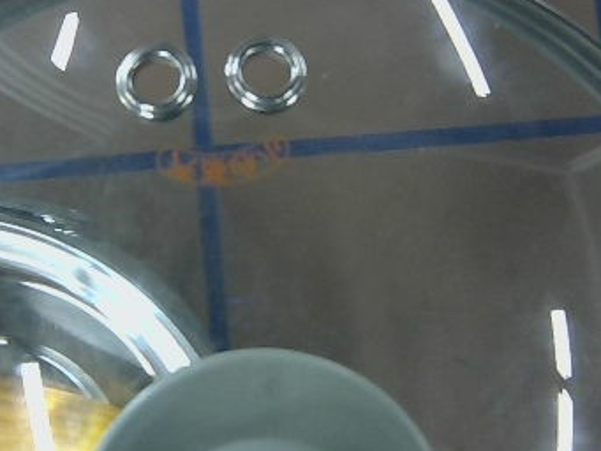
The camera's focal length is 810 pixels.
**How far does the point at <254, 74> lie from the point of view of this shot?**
About 22.0 cm

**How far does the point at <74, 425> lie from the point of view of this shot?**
About 21.8 cm

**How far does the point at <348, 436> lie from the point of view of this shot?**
About 15.2 cm

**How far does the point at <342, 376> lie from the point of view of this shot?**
About 15.8 cm

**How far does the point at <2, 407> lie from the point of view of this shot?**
About 21.1 cm

